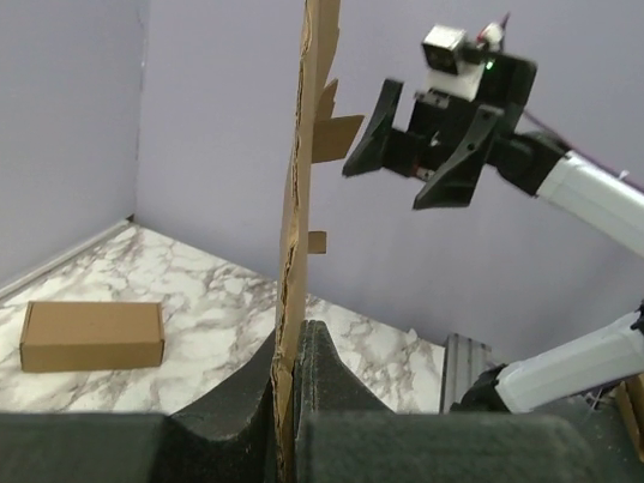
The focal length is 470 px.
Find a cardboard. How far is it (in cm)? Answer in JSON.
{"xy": [68, 337], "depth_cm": 64.0}
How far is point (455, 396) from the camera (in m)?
0.832
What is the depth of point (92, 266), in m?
0.862
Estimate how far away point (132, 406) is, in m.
0.635
